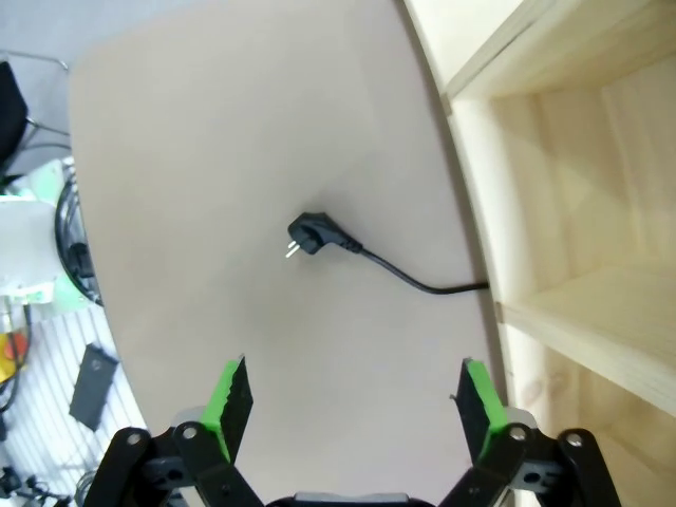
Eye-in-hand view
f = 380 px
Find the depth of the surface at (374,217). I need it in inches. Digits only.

14.8

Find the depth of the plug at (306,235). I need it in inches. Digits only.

13.3

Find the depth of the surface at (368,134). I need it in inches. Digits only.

14.6

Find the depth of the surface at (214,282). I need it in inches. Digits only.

14.6

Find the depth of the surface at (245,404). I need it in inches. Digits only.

5.0

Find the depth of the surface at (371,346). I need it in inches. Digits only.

15.2

